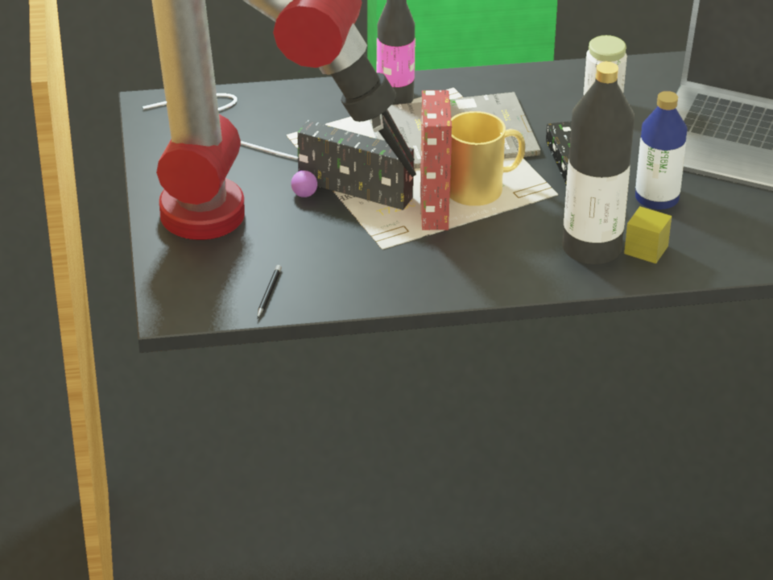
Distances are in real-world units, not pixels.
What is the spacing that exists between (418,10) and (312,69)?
0.63 metres

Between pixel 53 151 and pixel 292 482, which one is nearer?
pixel 53 151

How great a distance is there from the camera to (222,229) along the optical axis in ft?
10.15

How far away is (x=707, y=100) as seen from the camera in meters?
3.38

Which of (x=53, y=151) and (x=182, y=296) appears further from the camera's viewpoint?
(x=182, y=296)

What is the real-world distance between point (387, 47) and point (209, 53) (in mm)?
432

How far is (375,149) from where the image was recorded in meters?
3.12

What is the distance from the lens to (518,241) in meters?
3.10

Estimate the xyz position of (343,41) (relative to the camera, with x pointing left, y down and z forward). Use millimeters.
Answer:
(58, -336, 2829)

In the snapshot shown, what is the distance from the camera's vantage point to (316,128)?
316.2 centimetres

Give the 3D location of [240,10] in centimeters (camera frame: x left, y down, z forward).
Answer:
(37.2, -71.1, 532.9)

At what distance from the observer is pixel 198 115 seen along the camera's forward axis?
2991 mm

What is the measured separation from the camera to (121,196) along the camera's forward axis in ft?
15.42

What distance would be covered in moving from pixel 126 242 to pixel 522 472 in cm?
109.6

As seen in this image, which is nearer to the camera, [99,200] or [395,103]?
[395,103]

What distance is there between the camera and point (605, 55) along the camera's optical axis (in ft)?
10.75

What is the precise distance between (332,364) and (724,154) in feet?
4.06
